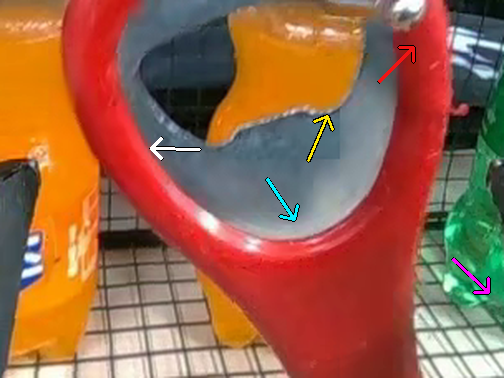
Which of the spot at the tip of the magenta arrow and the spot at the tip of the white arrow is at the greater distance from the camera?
the spot at the tip of the magenta arrow
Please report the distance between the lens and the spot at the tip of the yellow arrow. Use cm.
approximately 9 centimetres
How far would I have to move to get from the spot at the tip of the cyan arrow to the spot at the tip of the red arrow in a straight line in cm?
approximately 3 centimetres
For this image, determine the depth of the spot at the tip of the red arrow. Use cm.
approximately 8 centimetres
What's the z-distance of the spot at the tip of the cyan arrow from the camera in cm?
approximately 9 centimetres
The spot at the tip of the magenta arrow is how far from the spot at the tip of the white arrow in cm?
approximately 23 centimetres
